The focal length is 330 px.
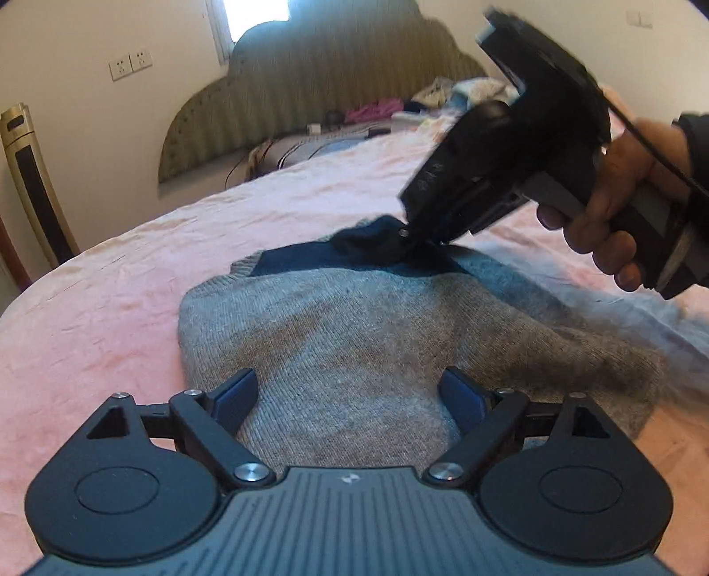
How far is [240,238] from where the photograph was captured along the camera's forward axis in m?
0.361

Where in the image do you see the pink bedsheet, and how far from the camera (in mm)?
(110,289), 326 mm

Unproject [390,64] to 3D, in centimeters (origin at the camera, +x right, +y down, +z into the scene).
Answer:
(20.8, -114.4, 135.4)

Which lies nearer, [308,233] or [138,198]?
[308,233]

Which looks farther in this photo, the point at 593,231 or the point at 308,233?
the point at 308,233

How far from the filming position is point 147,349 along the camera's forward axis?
0.220 meters

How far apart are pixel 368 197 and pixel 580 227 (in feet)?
0.923

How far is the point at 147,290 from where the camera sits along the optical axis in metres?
0.301

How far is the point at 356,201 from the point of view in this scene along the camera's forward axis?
0.382 metres

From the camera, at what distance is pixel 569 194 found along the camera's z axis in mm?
136

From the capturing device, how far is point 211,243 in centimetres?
36.8

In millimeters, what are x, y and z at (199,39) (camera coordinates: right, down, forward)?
(-595, -1024, 930)

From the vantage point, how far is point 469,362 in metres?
0.138

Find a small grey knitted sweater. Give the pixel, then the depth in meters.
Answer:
(346, 337), 0.152 meters

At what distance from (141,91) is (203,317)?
127.9cm

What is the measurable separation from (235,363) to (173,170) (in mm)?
1244

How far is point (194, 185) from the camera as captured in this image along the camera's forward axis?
1181 millimetres

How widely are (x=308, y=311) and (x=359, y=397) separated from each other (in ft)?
0.178

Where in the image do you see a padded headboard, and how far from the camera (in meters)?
(318,85), 1.243 meters

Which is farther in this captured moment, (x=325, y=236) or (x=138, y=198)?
(x=138, y=198)
